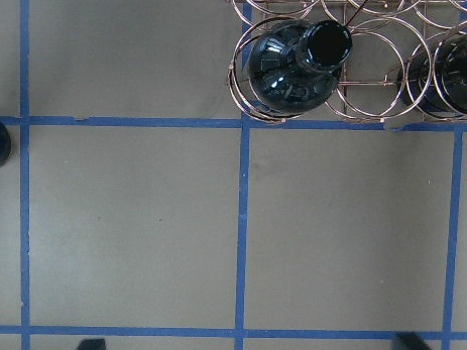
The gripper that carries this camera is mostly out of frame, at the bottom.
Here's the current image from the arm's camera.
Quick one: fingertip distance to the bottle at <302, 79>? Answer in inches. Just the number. 8.5
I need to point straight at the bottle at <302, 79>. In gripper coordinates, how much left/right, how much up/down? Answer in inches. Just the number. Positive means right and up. [2.0, 4.3]
